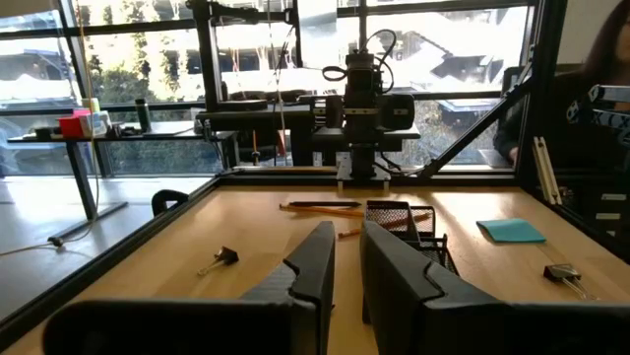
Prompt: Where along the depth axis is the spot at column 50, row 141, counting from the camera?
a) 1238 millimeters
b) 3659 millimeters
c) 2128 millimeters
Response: c)

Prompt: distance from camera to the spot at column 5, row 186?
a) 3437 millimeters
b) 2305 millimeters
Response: a)

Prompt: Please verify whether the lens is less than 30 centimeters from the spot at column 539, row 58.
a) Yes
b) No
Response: b)

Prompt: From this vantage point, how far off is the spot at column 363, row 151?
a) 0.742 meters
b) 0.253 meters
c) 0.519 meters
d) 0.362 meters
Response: a)

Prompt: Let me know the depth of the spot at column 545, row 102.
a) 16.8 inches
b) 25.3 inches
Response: b)

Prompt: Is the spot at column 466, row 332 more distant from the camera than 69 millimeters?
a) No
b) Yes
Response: a)

